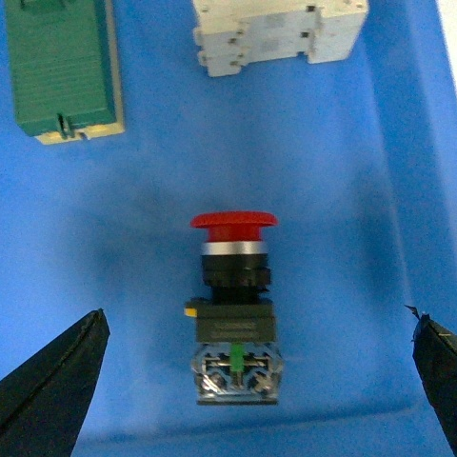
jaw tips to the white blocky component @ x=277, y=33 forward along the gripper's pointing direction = 12.1 centimetres.
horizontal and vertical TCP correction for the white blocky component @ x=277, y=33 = 1.8 centimetres right, 6.2 centimetres up.
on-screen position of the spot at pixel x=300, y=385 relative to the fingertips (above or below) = Below.
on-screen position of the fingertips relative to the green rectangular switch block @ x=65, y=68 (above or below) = Below.
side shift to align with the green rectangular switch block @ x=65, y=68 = 7.9 centimetres left.
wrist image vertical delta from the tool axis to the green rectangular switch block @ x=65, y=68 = 4.9 centimetres up.
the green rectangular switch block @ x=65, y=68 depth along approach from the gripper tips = 10.7 centimetres.
